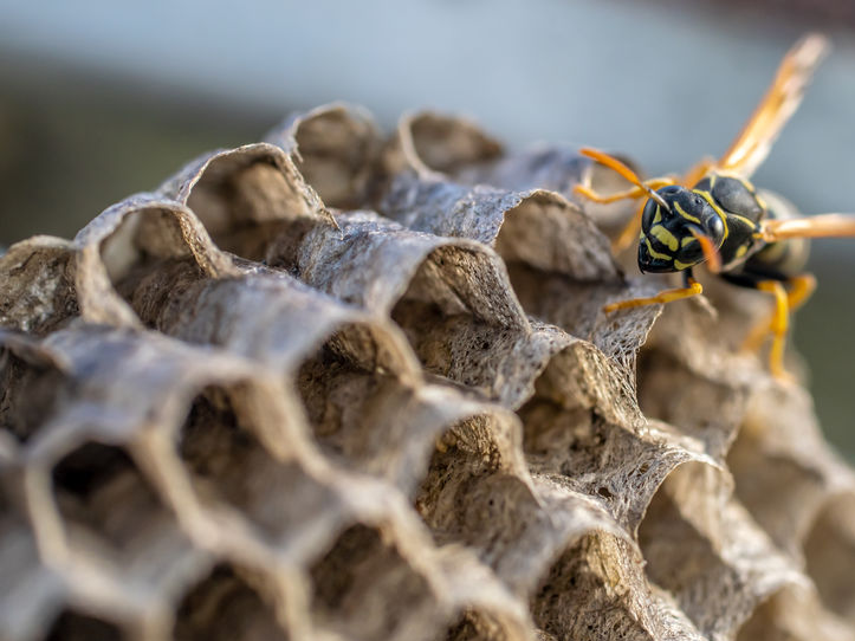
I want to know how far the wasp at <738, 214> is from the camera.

5.7 cm

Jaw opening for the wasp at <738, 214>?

1.4 cm

